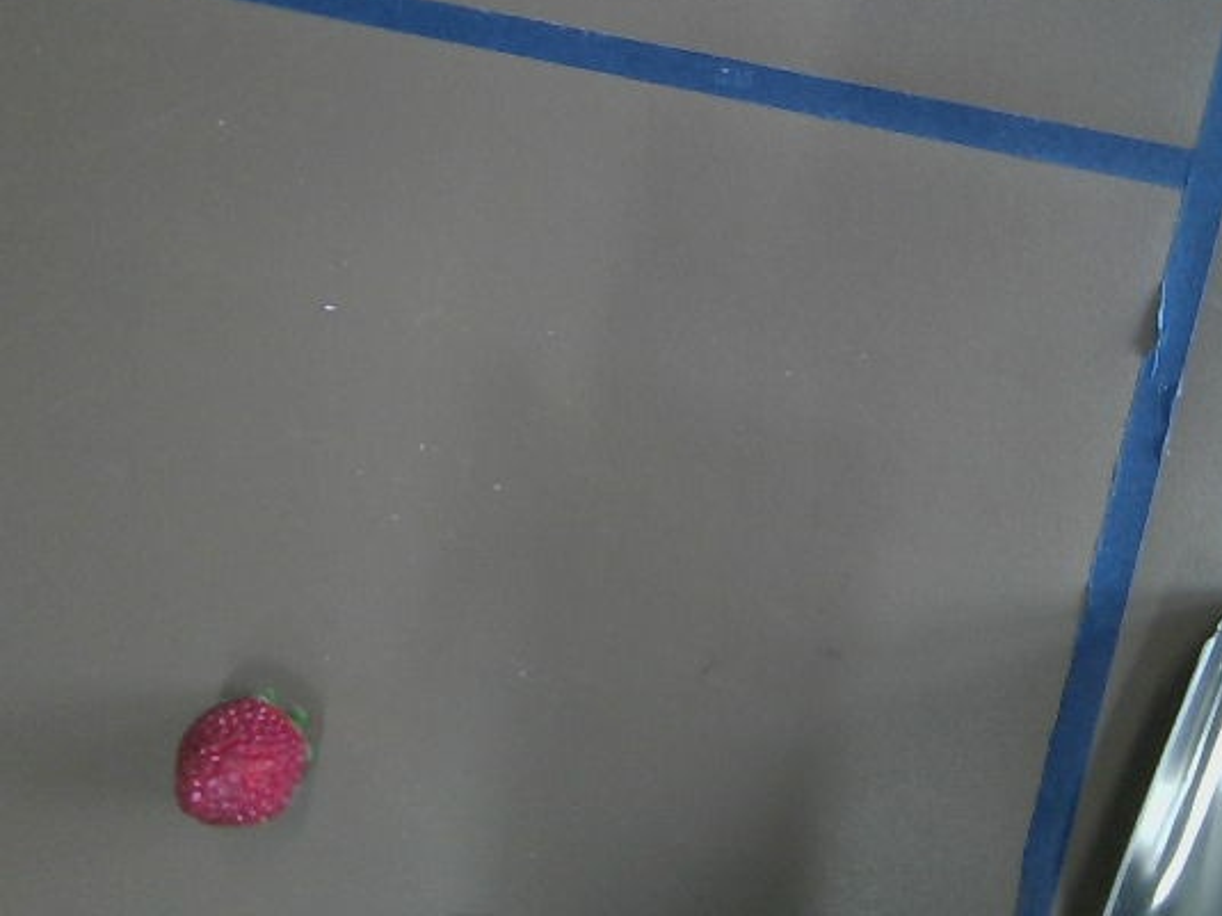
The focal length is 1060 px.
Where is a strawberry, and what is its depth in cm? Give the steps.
Position in the image: (245, 750)
Edge pixels: (243, 697), (243, 823)
Span in the image = 823 - 697 = 126 px
True span ≈ 3.1 cm
Depth = focal length * true span / span in the image = 1060 * 3.1 / 126 = 26.1 cm
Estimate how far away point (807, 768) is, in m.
0.269
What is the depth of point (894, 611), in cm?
26.6
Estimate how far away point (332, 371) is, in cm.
28.4
